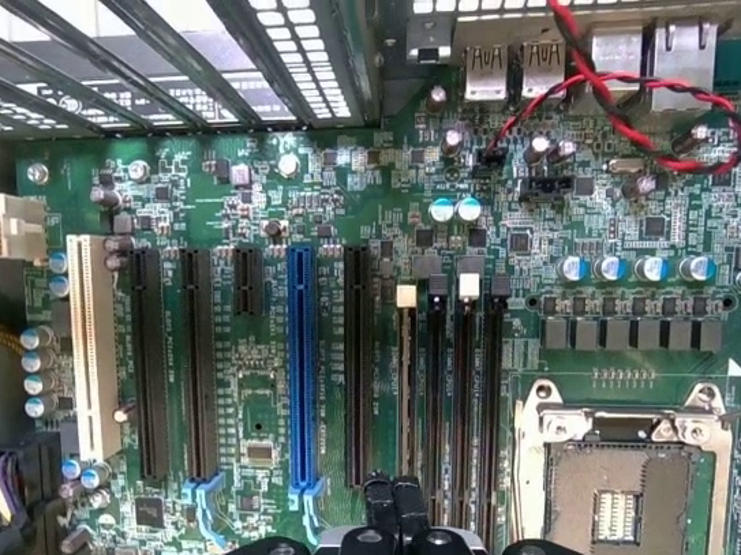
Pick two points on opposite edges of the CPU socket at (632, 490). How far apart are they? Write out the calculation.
True size ≈ 7.6 cm
Edge pixels: (513, 487), (730, 494)
Apparent size = sqrt((730 - 513)^2 + (494 - 487)^2) = 217 px
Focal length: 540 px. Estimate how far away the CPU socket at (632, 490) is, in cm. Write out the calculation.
Depth = focal length * true size / apparent size = 540 * 7.6 / 217 = 18.9 cm
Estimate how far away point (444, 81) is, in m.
0.185
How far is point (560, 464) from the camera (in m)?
0.196
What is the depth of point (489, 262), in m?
0.194
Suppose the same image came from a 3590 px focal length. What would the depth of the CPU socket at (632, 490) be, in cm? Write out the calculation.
Depth = focal length * true size / apparent size = 3590 * 7.6 / 217 = 125.7 cm
